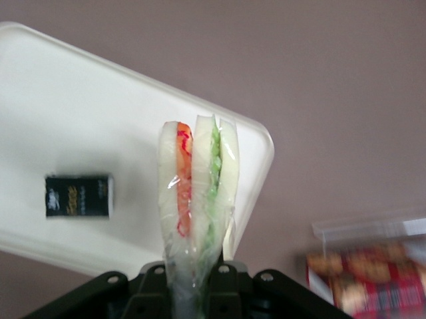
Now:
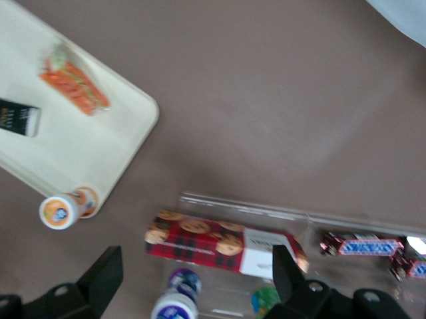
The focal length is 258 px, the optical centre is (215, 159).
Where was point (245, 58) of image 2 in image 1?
[352, 60]
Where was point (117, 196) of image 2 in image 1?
[239, 257]
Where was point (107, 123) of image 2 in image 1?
hidden
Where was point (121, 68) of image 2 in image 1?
[214, 97]
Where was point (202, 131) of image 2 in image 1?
[322, 152]
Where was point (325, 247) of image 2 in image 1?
out of view
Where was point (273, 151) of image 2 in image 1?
[397, 155]
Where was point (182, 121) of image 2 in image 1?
[298, 146]
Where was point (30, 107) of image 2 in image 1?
[108, 176]
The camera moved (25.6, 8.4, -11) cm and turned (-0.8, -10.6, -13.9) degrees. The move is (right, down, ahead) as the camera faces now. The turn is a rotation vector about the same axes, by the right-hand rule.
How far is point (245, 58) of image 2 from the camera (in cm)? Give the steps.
Same point in image 1: (352, 60)
Lens distortion: small
Without the rotation = (352, 60) rotated by (0.8, 10.6, 13.9) degrees = (446, 89)
Shift in x = 446 − 245 = 201 px
Pixels from centre = 446 − 215 = 231 px
Depth = (focal length × move right − pixels from centre × move ahead) / shift = (258 × 25.6 − 231 × (-11)) / 201 = (6604.8 − (-2541)) / 201 = 9145.8 / 201 = 45.5 cm
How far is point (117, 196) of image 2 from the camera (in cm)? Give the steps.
Same point in image 1: (239, 257)
Lens distortion: small
Without the rotation = (239, 257) rotated by (0.8, 10.6, 13.9) degrees = (263, 264)
Shift in x = 263 − 117 = 146 px
Pixels from centre = 263 − 215 = 48 px
Depth = (focal length × move right − pixels from centre × move ahead) / shift = (258 × 25.6 − 48 × (-11)) / 146 = (6604.8 − (-528)) / 146 = 7132.8 / 146 = 48.9 cm
